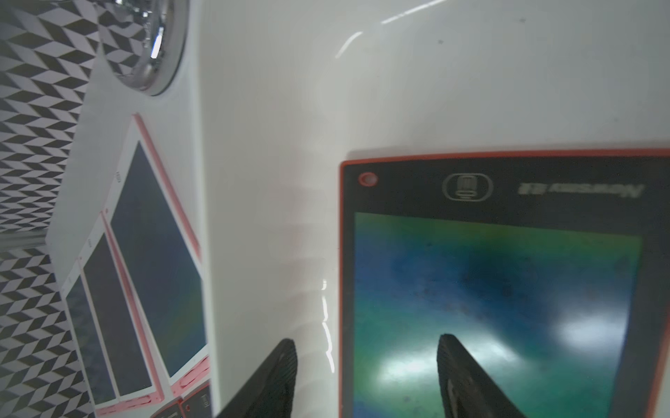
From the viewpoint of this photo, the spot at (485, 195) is 4.2 inches away.
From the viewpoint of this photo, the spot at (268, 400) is 2.6 inches away.
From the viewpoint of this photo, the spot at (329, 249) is 6.1 inches away.
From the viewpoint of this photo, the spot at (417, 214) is 4.8 inches away.
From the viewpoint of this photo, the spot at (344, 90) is 5.1 inches away.
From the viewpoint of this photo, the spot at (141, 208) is 10.8 inches away.
